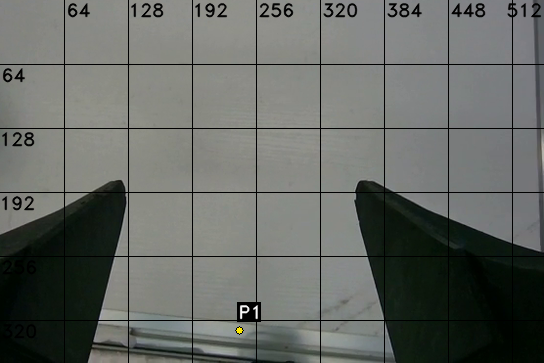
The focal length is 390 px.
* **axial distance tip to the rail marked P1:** 29 millimeters
